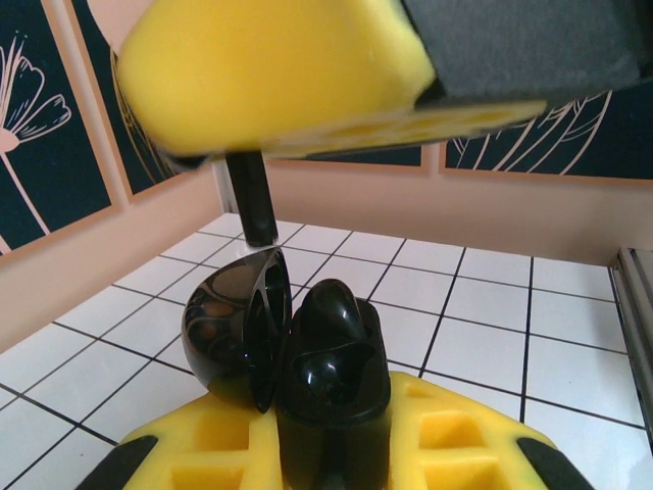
Q1. Report the depth value at the white tile table at x=480, y=338.
A1. Roughly 472 mm.

Q2. Distance from the point at x=611, y=448 to the white tile table at x=480, y=338?
A2. Roughly 159 mm.

Q3. Report the depth value at the black charging case at x=332, y=373.
A3. Roughly 78 mm.

Q4. For this image, determine the depth of the point at x=611, y=448.
A4. Roughly 342 mm.

Q5. Camera distance of the point at x=79, y=213?
A5. Roughly 597 mm.

Q6. Depth difference? the point at x=140, y=258 vs. the point at x=15, y=147.
A6. Roughly 198 mm.

Q7. Which one is deeper in the image, the point at x=217, y=223 or the point at x=449, y=193?
A7. The point at x=217, y=223.

Q8. Please report the distance between the lens and the point at x=509, y=426.
A8. Roughly 66 mm.

